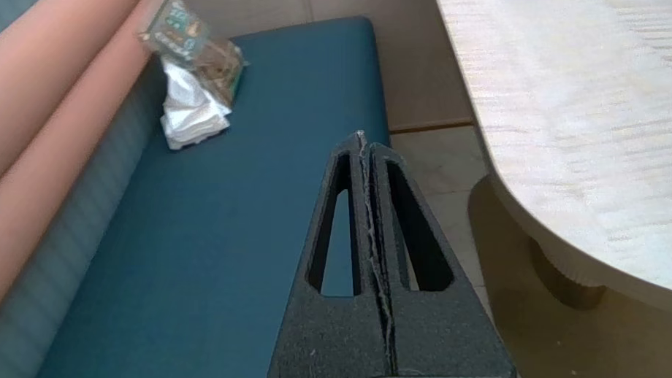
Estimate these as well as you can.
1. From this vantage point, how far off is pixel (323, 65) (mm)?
Estimated at 1262 mm.
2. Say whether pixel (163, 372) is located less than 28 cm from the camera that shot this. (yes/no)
No
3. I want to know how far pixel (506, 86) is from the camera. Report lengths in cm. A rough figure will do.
I'd estimate 48 cm.
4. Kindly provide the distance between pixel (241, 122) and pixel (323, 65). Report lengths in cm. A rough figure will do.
Roughly 30 cm.
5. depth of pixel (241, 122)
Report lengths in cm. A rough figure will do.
About 111 cm from the camera.
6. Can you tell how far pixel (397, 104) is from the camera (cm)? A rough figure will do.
Looks like 176 cm.
